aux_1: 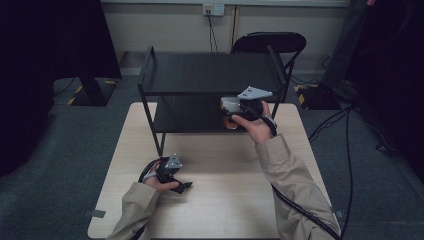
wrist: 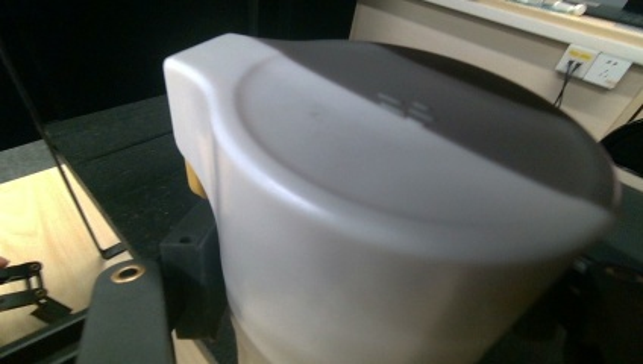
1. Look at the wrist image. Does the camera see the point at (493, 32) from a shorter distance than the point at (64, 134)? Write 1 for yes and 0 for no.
0
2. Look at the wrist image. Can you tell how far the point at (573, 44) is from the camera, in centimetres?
around 103.0cm
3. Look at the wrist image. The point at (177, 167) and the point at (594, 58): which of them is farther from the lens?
the point at (594, 58)
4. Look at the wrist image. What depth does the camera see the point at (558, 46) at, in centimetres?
around 107.3cm
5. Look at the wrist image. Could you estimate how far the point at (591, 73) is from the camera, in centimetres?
around 103.0cm
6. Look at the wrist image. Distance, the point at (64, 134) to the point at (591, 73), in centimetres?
around 136.7cm
